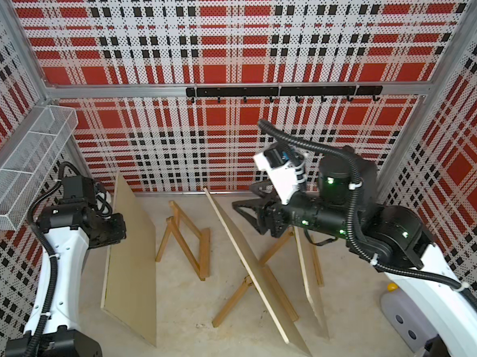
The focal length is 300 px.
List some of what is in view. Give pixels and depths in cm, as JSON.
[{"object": "black hook rail", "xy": [352, 91], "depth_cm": 90.3}]
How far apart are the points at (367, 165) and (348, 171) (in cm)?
2.6
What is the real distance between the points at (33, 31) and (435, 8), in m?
1.067
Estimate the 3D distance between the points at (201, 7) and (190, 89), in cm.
20.6
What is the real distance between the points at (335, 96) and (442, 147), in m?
0.357
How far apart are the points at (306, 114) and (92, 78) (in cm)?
69.5
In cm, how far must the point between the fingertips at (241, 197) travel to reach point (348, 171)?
22.2
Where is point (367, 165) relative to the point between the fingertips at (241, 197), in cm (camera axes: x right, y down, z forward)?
14.9, -2.5, -18.2
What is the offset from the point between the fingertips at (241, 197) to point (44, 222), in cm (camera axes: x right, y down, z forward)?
-34.3, 4.8, -4.3
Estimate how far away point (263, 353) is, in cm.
83.4
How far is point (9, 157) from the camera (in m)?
0.728
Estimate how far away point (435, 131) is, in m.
0.930
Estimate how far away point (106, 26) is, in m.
0.791
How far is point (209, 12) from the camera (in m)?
0.767
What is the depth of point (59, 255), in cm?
47.6
